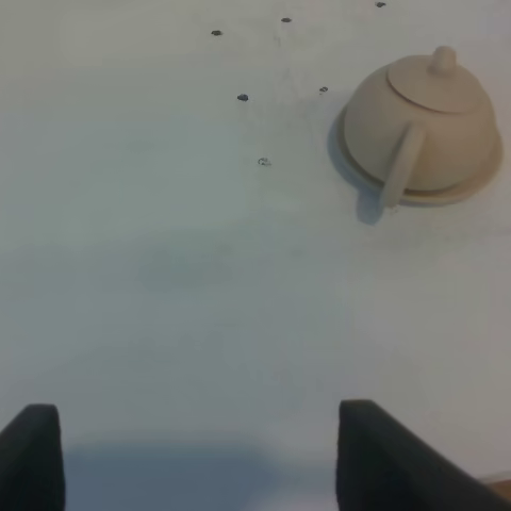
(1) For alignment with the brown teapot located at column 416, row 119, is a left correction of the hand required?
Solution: No
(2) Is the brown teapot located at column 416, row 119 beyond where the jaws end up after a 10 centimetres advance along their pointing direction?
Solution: Yes
